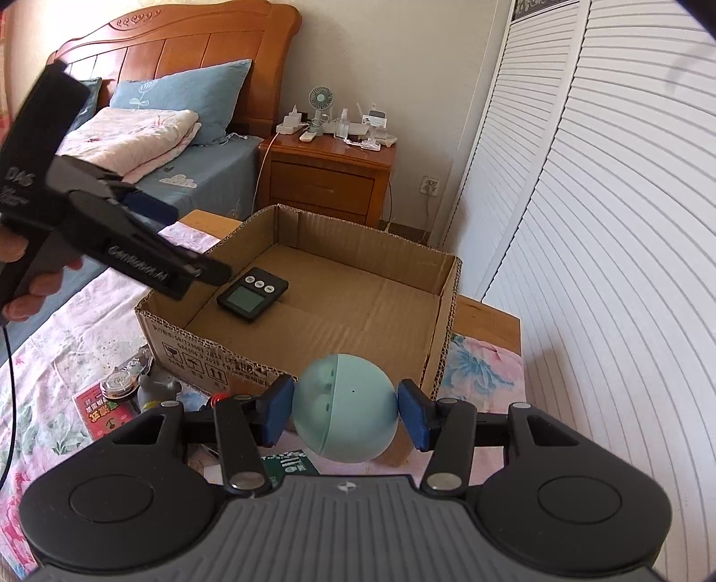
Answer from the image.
Would swinging the camera right bring the grey figurine at pixel (156, 389) closer to the middle of the image?
Answer: no
If we keep only the pixel columns to the right of the pale teal ball at pixel (344, 408)'s center, is the grey figurine at pixel (156, 389)'s center kept?
Answer: no
Would the timer at pixel (252, 293) need a longer hook than the pale teal ball at pixel (344, 408) to pull it in to the camera?
Answer: yes
